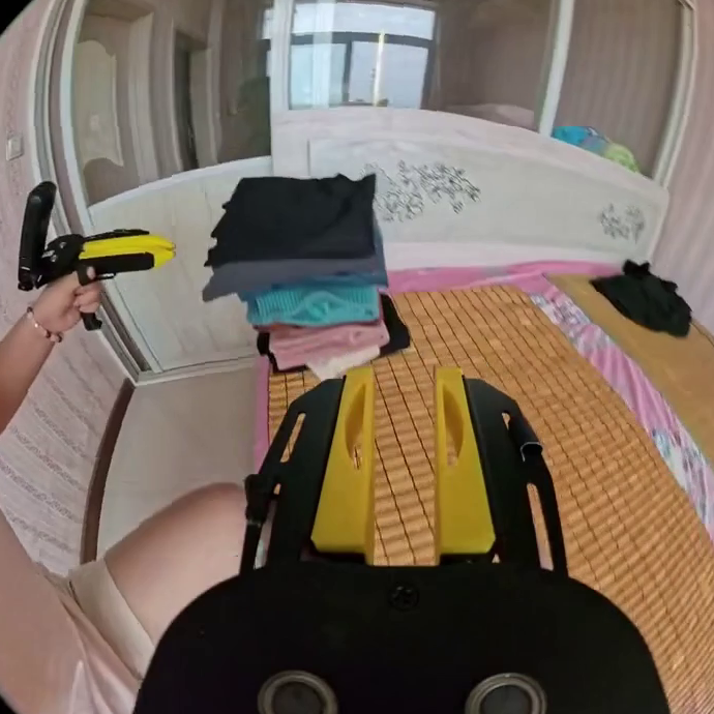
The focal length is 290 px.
Point column 399, row 455 and point column 555, row 352: which of them is farther from the lens? Tell me briefly.
It would be point column 555, row 352.
Need to know the nearer one: point column 194, row 331 or point column 304, row 576. Tell me briefly.
Should be point column 304, row 576.
Please tell me the depth of point column 268, row 398 as seen from the camera. Use millimeters. Tell me briefly.
It's about 525 mm away.
Is point column 509, row 180 nearer to the camera than point column 346, row 310, or the other way round? Tell me briefly.
Point column 346, row 310 sits closer.
Tell me the distance between point column 194, row 331 and point column 304, row 576. Use millimeters. Tell me briefly.
roughly 1218 mm
Roughly how far is point column 509, row 180 from point column 268, row 398 in the actual scene in millimeters? Tell me briefly.
870 mm or so.
